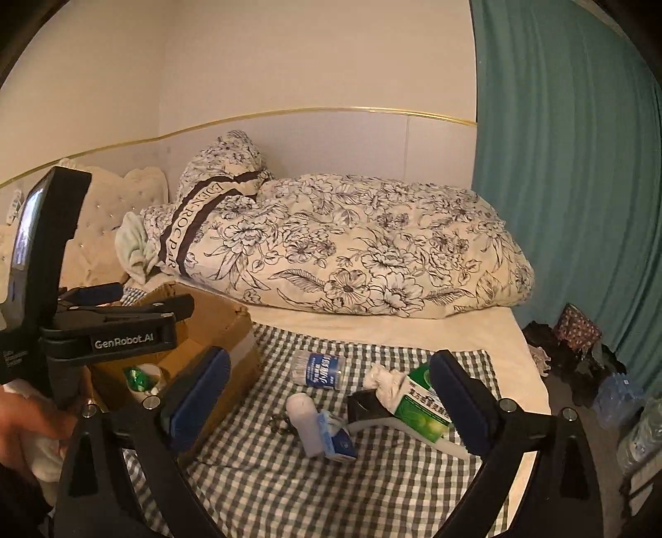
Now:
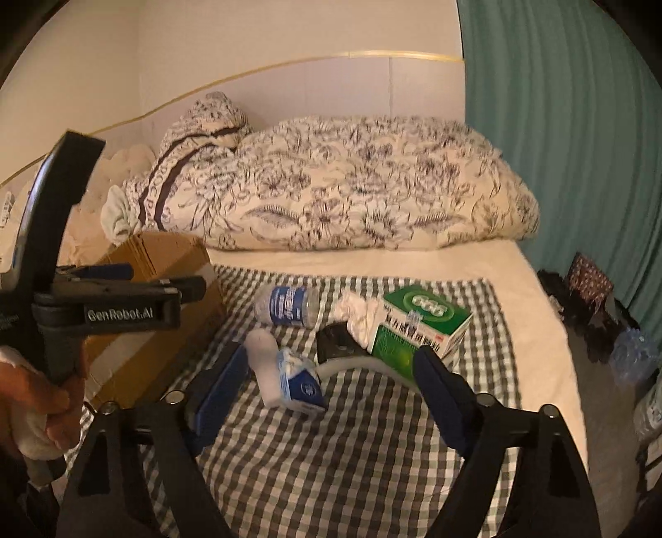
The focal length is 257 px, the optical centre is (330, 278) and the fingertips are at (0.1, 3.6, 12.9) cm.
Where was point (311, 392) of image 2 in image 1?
[347, 446]
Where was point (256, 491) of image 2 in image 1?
[304, 523]
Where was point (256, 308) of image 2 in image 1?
[292, 371]
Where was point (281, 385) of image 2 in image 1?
[323, 441]
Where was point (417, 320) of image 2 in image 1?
[434, 394]
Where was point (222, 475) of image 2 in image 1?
[273, 513]
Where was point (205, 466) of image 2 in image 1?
[253, 506]
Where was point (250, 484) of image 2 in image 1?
[300, 519]
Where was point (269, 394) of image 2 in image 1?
[312, 448]
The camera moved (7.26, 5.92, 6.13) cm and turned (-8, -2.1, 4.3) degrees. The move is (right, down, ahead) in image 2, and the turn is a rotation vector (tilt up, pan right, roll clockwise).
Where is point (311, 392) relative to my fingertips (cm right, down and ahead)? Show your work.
In image 1: (347, 446)
Lens distortion: too large to triangulate
Estimated depth ≈ 26.7 cm
Right of the camera ≈ -2.1 cm
Down from the camera ≈ 12.8 cm
Offset = (right, down, depth) − fingertips = (-2.1, 12.8, 26.7) − (0.1, 3.6, 12.9) = (-2.2, 9.2, 13.8) cm
Between the fingers? no
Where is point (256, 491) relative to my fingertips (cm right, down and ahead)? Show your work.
In image 1: (304, 523)
Lens distortion: too large to triangulate
Estimated depth ≈ 18.5 cm
Right of the camera ≈ -7.6 cm
Down from the camera ≈ 21.7 cm
Offset = (right, down, depth) − fingertips = (-7.6, 21.7, 18.5) − (0.1, 3.6, 12.9) = (-7.7, 18.1, 5.6) cm
Between the fingers? no
